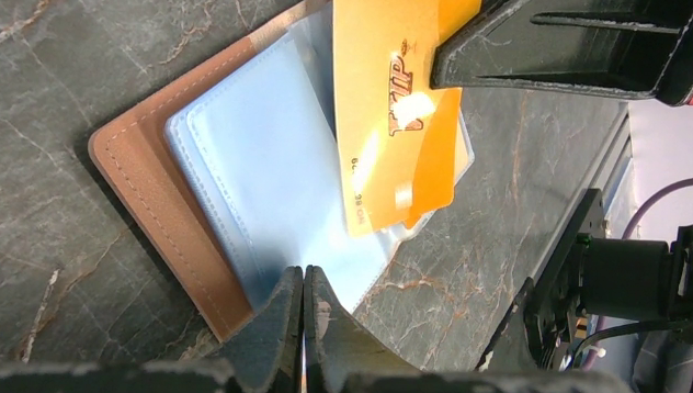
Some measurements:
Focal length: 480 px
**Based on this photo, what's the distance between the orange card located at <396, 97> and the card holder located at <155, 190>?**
9.2 cm

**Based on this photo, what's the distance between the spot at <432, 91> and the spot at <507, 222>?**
15.4 cm

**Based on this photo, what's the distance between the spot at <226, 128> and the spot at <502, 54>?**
10.3 cm

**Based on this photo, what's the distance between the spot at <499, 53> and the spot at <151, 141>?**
12.2 cm

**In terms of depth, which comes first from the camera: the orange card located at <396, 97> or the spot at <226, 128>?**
the spot at <226, 128>

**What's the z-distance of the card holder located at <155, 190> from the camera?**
11.7 cm

